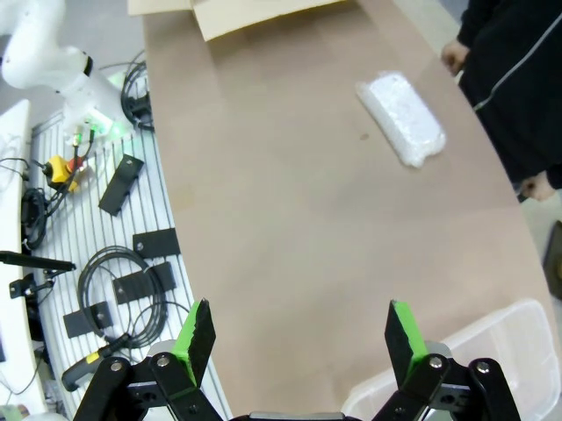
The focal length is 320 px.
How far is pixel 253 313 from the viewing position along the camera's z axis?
1.555ft

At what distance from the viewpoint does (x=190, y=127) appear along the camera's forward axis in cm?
56.4

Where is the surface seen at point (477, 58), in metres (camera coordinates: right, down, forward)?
(0.412, -0.335, 0.518)

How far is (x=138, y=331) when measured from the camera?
61.9 centimetres

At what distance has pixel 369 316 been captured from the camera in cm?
45.5

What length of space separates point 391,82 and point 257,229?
13.24 inches

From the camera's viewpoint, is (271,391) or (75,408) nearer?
(271,391)

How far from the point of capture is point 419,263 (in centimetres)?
46.6

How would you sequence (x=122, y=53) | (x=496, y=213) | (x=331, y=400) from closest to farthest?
1. (x=331, y=400)
2. (x=496, y=213)
3. (x=122, y=53)

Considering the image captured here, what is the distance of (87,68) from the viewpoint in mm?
582

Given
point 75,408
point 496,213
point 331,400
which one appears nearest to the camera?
point 331,400

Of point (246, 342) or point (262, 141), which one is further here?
point (262, 141)

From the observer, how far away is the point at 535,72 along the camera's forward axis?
0.382 m

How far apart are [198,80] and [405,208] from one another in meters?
0.465

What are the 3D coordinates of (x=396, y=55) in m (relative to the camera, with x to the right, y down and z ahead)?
(0.235, -0.330, 0.561)

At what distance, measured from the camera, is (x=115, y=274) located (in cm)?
65.7

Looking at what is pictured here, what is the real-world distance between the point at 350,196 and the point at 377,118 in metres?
0.148

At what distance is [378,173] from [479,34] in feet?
1.378

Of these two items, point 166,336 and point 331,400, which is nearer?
point 331,400

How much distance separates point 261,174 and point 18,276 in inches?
27.96

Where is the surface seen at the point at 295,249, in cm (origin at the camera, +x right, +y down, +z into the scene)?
(2.2, 5.0, 49.1)

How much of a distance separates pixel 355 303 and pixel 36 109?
1.785 meters

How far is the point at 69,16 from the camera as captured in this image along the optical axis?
2000mm
